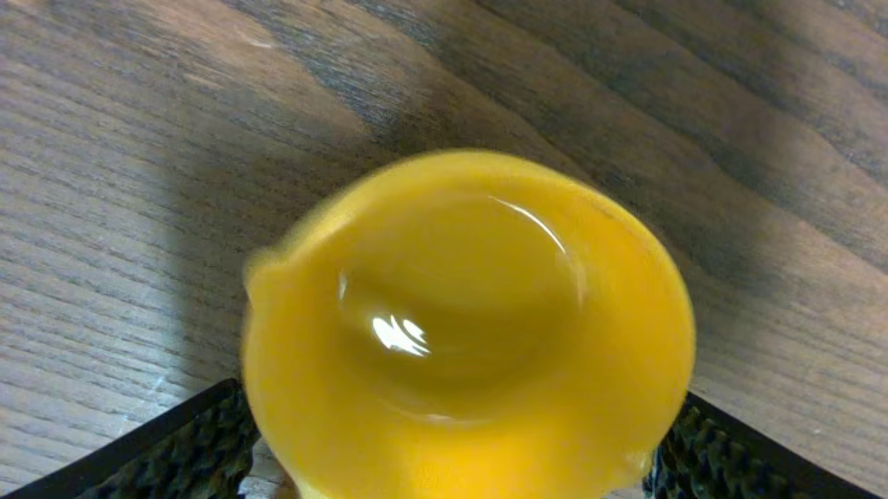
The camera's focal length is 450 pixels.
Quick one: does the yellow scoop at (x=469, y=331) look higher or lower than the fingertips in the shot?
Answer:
In the shot, the yellow scoop at (x=469, y=331) appears higher than the fingertips.
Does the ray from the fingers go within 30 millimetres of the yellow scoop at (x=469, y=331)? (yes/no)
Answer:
yes
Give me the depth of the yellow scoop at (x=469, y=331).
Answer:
Depth: 92 millimetres.
